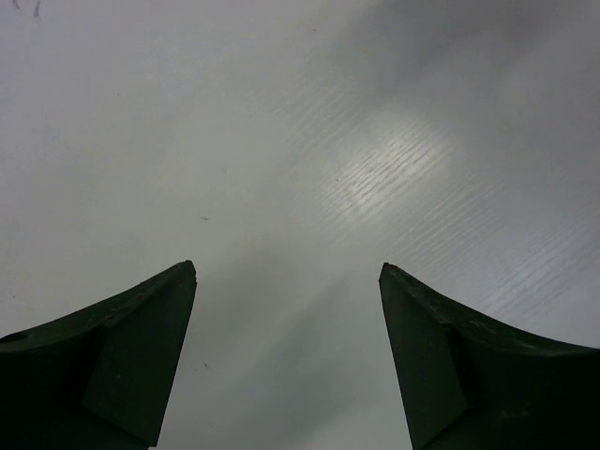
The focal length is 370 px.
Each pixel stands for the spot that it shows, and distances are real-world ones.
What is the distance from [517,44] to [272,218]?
0.628 feet

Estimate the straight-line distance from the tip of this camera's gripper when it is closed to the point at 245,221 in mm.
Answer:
92

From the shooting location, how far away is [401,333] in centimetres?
11.7

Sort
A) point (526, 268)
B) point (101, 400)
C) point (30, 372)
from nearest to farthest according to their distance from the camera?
point (30, 372)
point (101, 400)
point (526, 268)

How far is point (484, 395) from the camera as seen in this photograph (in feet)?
0.209

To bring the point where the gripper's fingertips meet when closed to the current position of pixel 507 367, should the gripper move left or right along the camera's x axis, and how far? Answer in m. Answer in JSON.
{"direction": "right", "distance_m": 0.038}

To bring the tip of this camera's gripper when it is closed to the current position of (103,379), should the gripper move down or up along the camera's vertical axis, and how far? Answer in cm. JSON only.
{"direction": "down", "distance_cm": 1.7}

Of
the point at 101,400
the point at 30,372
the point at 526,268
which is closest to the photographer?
the point at 30,372

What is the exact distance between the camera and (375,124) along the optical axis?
23.3cm

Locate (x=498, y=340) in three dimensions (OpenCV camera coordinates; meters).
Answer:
(0.038, 0.022, 0.071)

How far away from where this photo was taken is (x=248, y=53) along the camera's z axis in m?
0.237

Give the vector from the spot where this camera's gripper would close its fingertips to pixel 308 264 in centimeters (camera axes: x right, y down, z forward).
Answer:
(1.0, 0.6, 8.2)

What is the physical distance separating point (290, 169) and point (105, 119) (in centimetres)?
12.6

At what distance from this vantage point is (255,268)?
232 mm

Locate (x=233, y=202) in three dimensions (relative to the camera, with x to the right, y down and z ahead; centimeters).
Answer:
(-4.4, -1.5, 23.4)

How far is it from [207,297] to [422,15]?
227mm

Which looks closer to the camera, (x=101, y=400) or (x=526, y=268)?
(x=101, y=400)

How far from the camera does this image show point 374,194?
231mm

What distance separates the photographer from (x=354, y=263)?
0.756 ft

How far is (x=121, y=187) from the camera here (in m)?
0.237

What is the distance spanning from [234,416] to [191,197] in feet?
0.464

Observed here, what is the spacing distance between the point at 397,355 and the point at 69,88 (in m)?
0.257

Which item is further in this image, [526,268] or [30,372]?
[526,268]

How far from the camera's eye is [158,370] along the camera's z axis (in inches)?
4.48

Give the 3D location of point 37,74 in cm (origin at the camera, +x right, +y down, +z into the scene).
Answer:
(-17.6, -10.0, 24.1)

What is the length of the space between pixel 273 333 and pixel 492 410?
180 millimetres

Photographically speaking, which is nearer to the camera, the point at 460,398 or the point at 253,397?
the point at 460,398
